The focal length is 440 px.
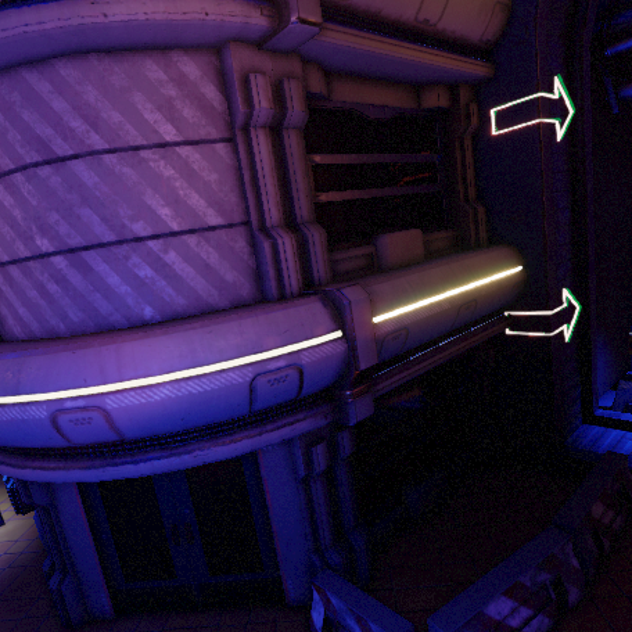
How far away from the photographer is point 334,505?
21.9 feet

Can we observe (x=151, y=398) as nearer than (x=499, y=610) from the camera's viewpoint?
Yes

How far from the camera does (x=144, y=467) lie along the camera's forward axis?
496cm

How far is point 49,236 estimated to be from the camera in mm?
5140

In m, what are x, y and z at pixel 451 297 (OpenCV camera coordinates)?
(2.08, -0.27, 7.01)

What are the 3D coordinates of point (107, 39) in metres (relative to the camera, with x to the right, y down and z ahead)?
(-2.17, -2.84, 4.64)

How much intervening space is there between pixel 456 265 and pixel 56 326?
5.94 m

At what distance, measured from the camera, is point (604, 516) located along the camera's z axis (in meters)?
6.97

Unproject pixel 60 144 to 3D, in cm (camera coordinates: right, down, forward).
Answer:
(-288, -191, 496)

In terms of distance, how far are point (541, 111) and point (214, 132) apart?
19.3 ft

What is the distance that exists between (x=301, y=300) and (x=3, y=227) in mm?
3783

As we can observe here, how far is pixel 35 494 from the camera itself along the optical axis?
6286mm

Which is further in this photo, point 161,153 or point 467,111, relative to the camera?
point 467,111

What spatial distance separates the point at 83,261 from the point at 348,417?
376 centimetres

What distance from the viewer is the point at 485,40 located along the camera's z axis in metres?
8.03

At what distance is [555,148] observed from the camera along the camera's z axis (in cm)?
901

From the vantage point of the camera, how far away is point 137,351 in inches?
179

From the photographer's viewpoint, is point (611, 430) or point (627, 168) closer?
point (611, 430)

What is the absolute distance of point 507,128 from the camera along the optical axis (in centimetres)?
841

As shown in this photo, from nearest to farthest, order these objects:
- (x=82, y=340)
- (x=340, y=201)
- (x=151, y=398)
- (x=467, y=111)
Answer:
(x=151, y=398), (x=82, y=340), (x=340, y=201), (x=467, y=111)

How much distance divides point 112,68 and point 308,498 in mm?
5918

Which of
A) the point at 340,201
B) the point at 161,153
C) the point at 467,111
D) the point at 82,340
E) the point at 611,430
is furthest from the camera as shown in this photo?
the point at 611,430

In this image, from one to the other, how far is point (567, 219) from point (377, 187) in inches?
180
